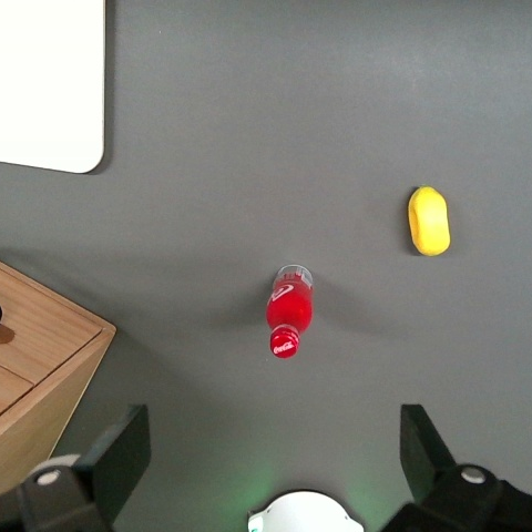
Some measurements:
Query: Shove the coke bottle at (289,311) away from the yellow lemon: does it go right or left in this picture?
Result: left
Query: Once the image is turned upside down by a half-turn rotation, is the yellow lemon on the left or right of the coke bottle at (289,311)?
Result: left
